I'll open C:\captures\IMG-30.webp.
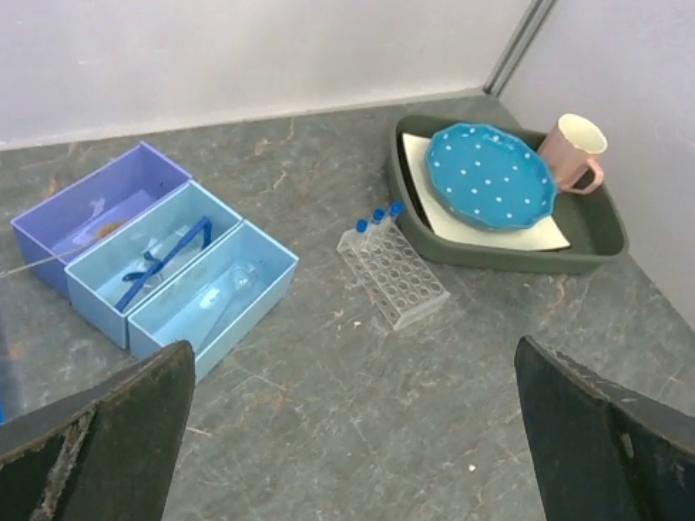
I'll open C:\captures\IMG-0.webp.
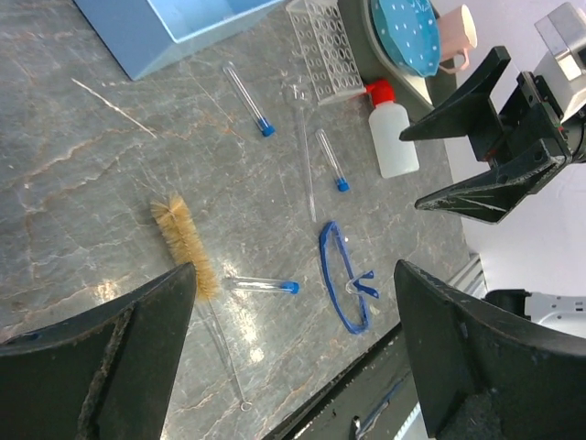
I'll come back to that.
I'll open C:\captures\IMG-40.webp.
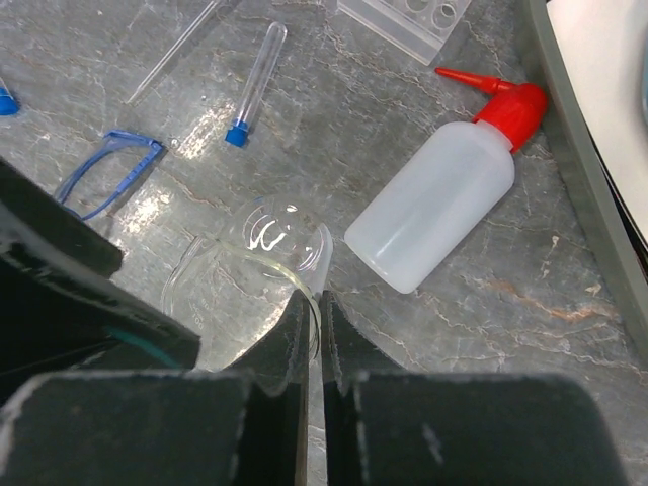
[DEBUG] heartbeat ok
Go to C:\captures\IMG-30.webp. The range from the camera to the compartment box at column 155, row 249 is 62.6 cm.
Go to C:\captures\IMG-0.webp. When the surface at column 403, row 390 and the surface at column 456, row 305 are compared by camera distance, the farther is the surface at column 403, row 390.
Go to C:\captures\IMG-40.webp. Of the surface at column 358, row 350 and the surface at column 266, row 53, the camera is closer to the surface at column 358, row 350.
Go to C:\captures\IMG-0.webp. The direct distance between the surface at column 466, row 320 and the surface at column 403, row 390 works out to 50.4 cm.
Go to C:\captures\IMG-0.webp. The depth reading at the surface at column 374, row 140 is 56.5 cm.
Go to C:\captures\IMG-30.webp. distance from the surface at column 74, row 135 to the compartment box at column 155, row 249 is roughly 20.5 cm
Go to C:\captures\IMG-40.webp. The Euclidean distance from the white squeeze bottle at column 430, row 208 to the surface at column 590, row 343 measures 17.8 cm.
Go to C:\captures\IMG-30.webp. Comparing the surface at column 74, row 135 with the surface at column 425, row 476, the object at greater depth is the surface at column 74, row 135.
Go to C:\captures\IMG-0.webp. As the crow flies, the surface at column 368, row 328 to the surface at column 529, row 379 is 44.3 cm.
